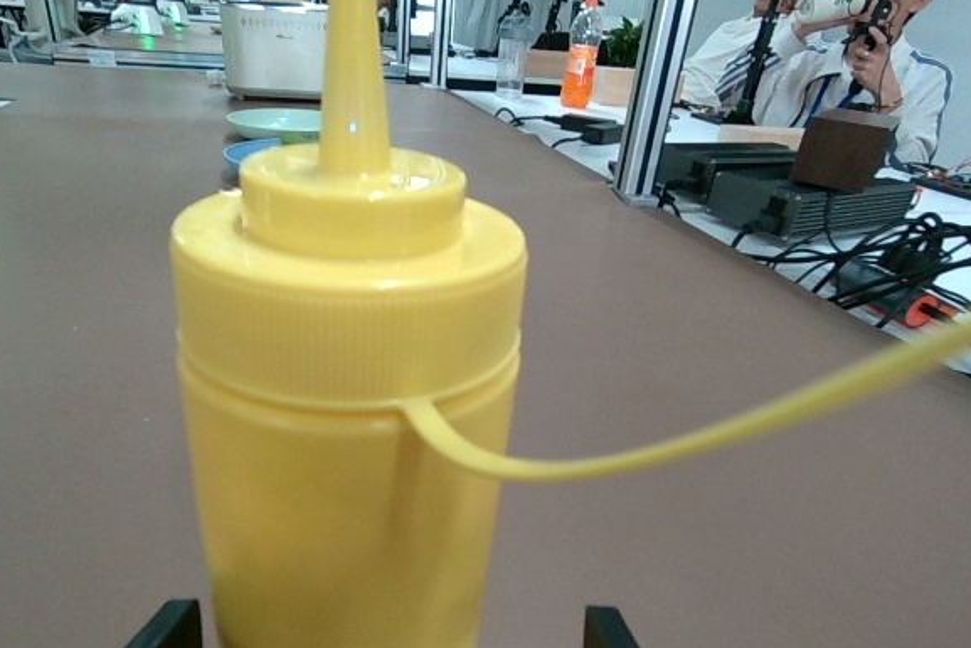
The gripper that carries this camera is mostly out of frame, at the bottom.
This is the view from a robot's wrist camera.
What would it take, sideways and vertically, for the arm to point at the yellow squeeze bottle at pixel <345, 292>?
0.1 in to the left, 3.2 in up.
